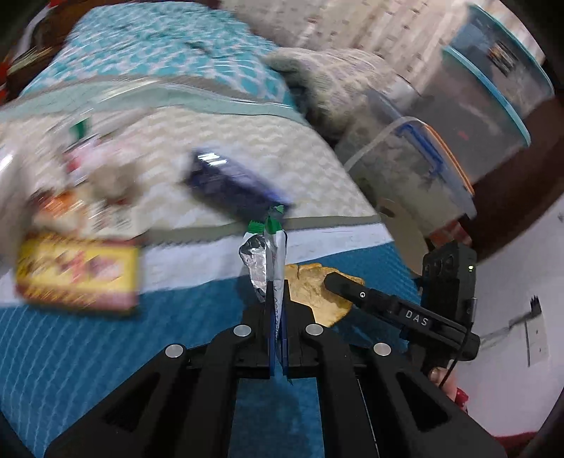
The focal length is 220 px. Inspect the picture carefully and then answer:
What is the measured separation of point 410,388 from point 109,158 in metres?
0.33

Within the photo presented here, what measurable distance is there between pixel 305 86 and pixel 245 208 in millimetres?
599

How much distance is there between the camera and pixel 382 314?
0.479 feet

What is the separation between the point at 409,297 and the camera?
0.32 m

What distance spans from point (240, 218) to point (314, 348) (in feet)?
0.63

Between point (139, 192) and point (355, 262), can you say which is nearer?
point (139, 192)

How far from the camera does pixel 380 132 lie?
0.51 m

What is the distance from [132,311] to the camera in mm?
139

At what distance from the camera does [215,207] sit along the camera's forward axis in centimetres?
23.7

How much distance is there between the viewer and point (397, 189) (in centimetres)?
53.6

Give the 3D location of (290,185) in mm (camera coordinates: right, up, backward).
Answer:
(22, 77, -326)

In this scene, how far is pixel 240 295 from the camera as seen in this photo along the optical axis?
0.636ft

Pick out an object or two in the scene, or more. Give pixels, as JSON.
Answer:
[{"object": "green-and-silver wrapper", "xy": [268, 254]}]

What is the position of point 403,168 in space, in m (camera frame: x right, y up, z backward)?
(0.349, 0.185, -0.501)

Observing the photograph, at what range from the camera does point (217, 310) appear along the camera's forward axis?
0.18m

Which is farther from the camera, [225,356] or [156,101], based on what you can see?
[156,101]

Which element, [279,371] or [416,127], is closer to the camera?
[279,371]

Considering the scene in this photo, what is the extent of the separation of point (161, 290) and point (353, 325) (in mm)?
213
